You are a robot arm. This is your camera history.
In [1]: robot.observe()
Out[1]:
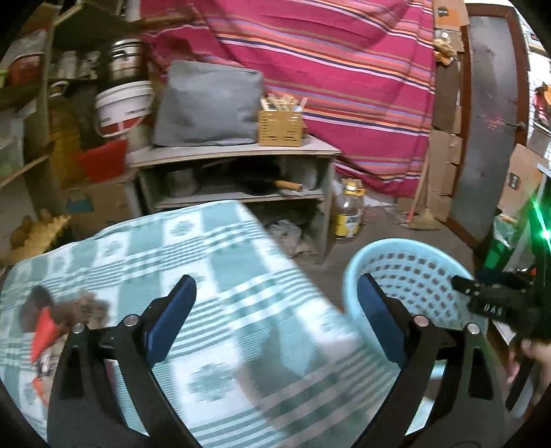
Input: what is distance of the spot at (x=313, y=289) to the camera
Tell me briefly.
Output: Roughly 26.8 centimetres from the viewpoint.
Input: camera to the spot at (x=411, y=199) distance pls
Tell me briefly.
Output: Estimated at 137.7 centimetres.
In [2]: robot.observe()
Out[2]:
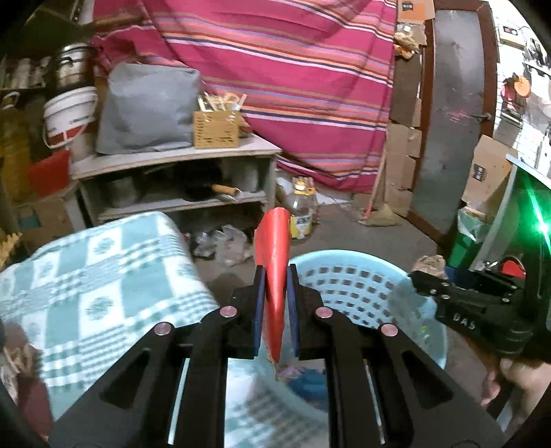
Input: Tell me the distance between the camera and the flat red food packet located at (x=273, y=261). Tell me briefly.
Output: Its depth is about 11.4 centimetres.
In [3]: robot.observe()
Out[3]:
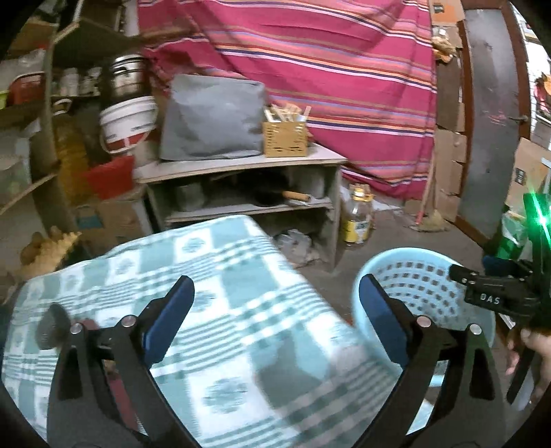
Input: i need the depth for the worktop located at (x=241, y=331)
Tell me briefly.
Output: Around 23.7 centimetres.
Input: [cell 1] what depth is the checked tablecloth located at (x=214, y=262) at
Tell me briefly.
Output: Its depth is about 31.4 centimetres.
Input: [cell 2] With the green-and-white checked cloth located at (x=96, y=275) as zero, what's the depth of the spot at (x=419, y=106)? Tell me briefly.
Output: by 86.6 centimetres
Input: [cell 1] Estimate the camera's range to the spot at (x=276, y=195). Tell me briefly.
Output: That's 82.3 centimetres.
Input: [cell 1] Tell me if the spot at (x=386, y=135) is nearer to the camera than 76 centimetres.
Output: no
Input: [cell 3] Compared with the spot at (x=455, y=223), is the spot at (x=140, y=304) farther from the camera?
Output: no
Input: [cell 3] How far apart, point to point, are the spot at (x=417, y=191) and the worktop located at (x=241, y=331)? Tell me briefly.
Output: About 157.3 centimetres.
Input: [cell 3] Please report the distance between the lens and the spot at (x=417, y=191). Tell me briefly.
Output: Roughly 131.0 centimetres from the viewpoint.
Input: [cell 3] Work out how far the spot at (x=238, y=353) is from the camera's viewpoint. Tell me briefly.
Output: 21.0 centimetres, roughly.
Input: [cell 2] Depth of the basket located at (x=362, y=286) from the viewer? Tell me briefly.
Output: Its depth is about 31.5 centimetres.
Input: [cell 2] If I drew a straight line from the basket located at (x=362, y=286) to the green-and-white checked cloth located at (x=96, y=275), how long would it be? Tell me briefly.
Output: Roughly 43.4 centimetres in a straight line.
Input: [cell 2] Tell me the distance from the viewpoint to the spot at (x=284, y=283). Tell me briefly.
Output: 10.9 centimetres or so.
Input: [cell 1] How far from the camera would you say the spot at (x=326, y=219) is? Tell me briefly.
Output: The depth is 88.2 centimetres.
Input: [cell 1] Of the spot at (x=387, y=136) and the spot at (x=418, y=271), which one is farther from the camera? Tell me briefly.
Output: It would be the spot at (x=387, y=136).
